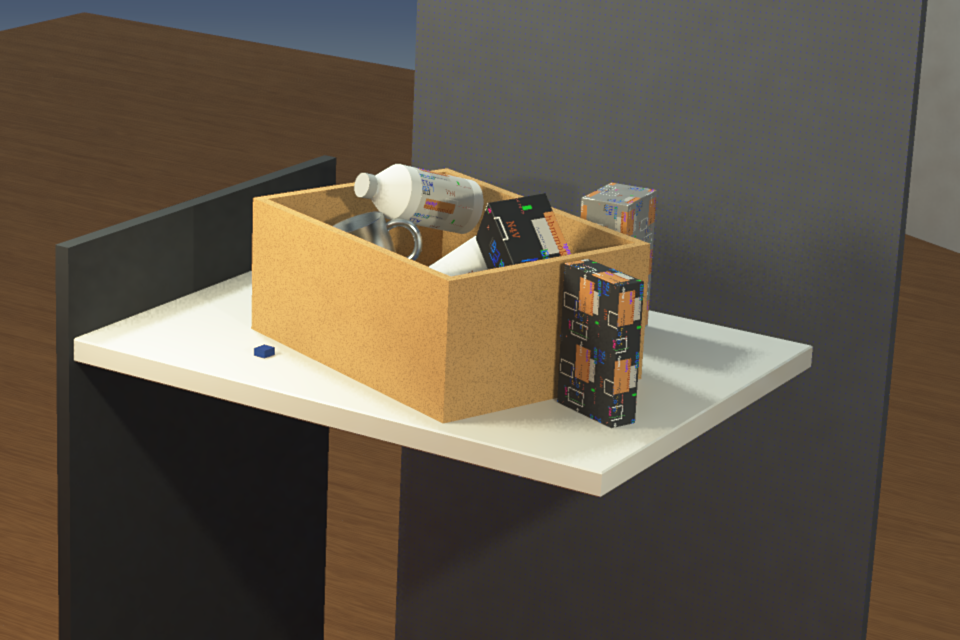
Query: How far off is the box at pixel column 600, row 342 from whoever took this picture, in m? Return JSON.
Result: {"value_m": 2.95}
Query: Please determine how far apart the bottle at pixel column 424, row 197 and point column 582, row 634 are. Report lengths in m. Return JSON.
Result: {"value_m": 0.95}
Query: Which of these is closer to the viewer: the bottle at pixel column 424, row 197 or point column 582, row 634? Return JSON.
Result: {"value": "bottle at pixel column 424, row 197"}
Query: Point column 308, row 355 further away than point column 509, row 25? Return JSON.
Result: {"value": false}
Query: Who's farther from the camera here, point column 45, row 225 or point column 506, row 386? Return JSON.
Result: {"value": "point column 45, row 225"}
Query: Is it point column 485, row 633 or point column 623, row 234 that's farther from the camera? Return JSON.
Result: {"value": "point column 485, row 633"}
